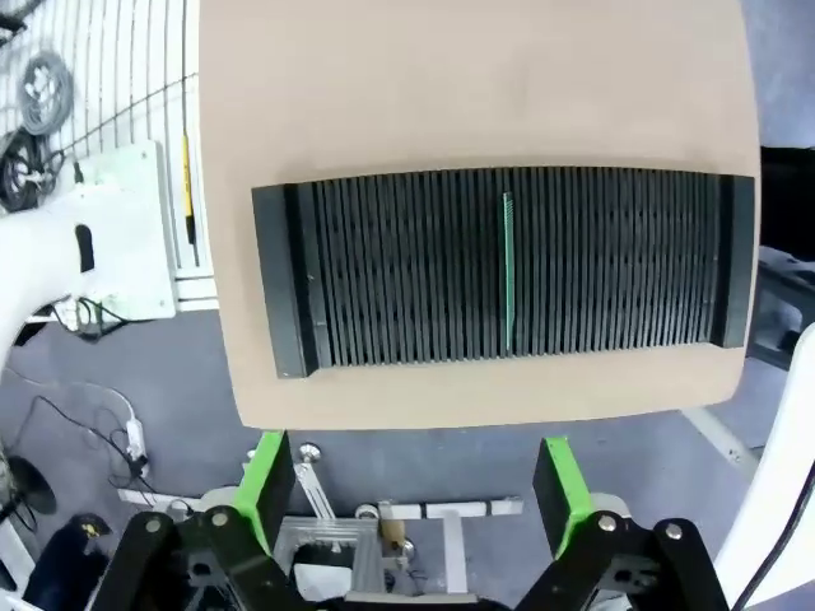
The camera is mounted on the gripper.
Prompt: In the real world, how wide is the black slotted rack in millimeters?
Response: 177 millimeters

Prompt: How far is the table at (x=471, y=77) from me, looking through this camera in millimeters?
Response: 379 millimeters

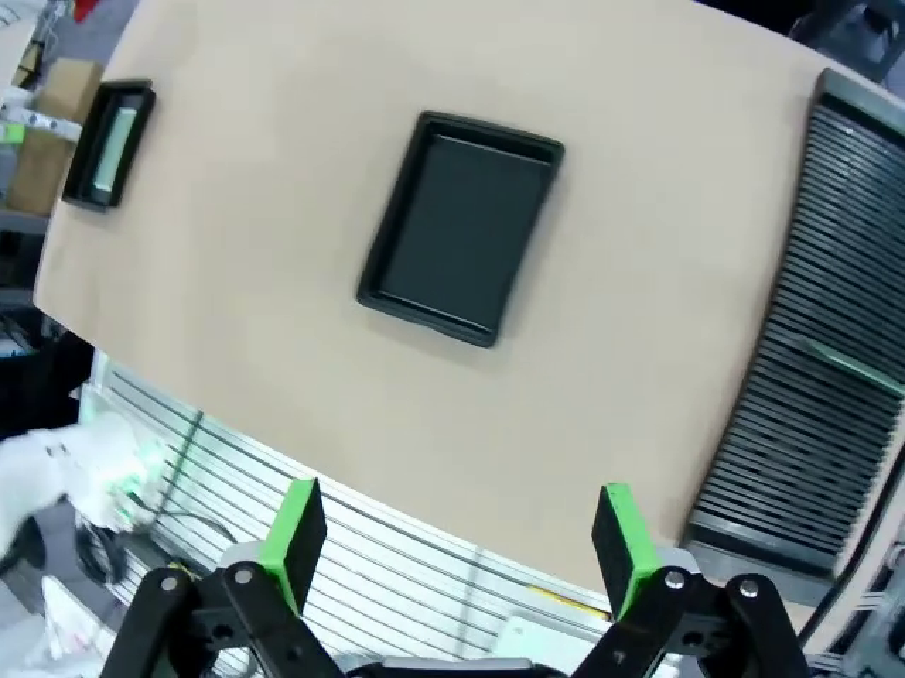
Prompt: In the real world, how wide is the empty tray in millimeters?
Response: 130 millimeters

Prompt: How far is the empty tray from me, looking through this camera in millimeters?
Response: 457 millimeters

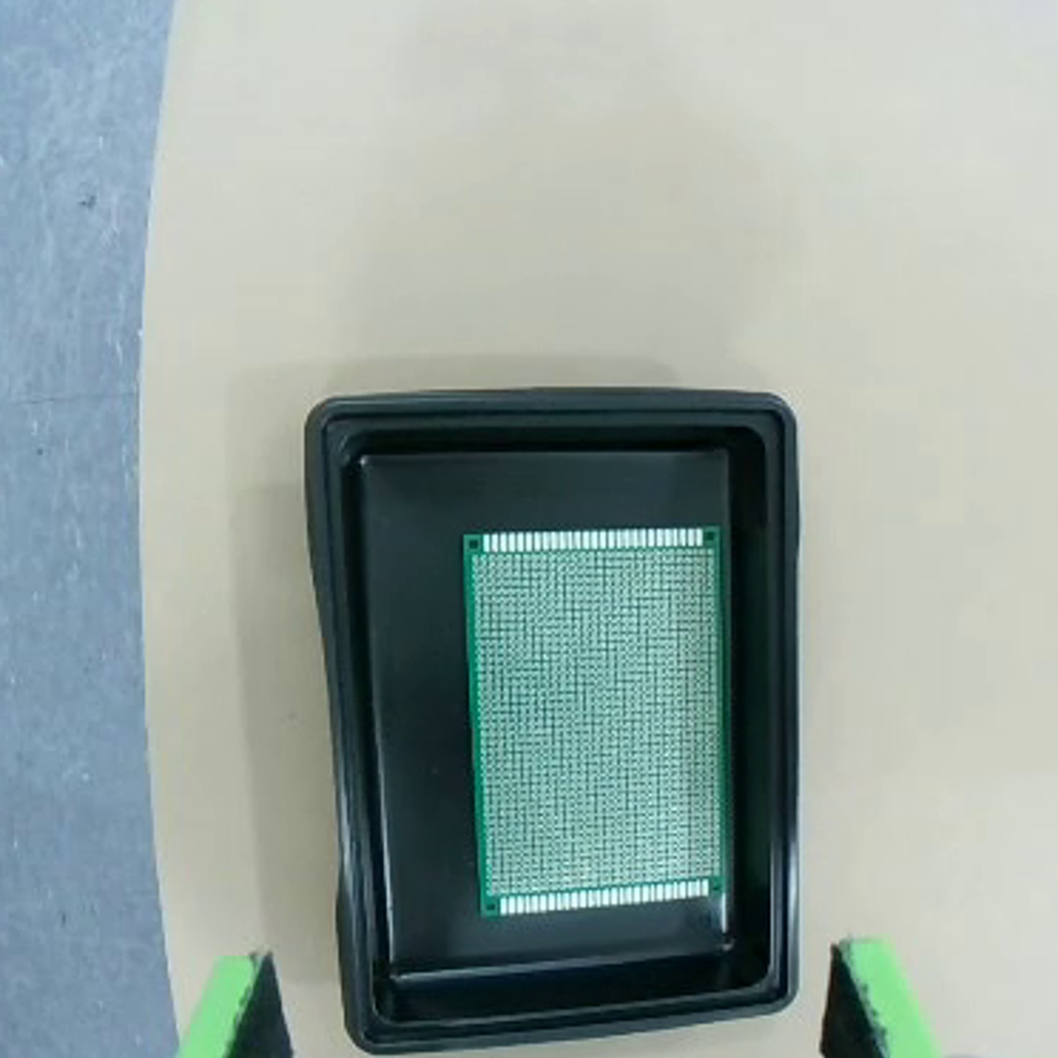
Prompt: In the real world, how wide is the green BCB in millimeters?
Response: 79 millimeters

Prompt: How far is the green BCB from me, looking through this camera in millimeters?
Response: 317 millimeters

